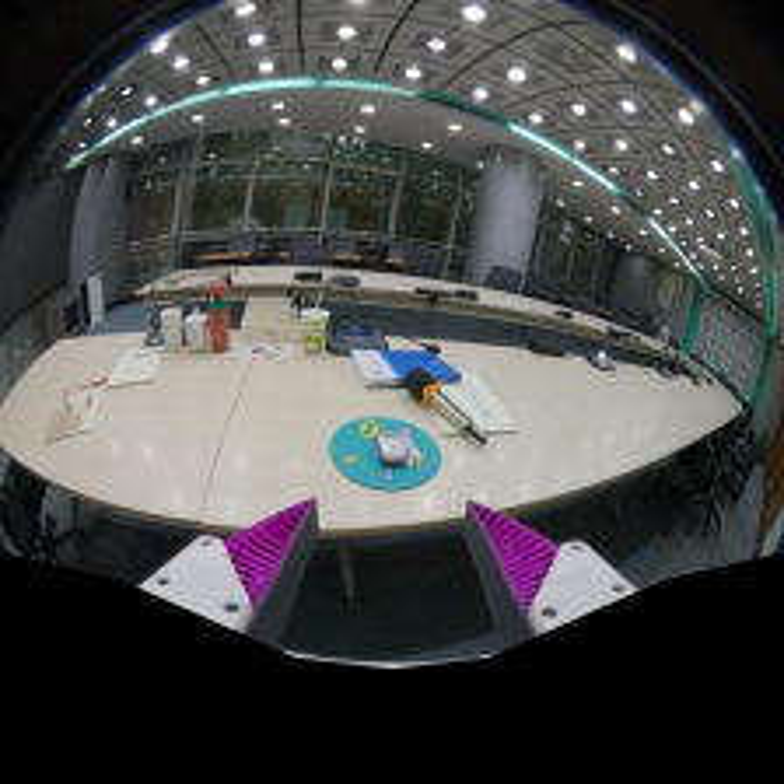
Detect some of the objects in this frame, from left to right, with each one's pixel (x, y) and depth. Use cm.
1. white bottle: [197, 320], 79.6 cm
2. red bottle: [218, 295], 78.7 cm
3. green and white cup: [313, 320], 87.3 cm
4. teal round mat: [351, 449], 58.8 cm
5. blue and white book: [376, 365], 88.1 cm
6. black microphone: [421, 383], 75.6 cm
7. black microphone: [428, 295], 210.8 cm
8. open notebook: [467, 393], 85.0 cm

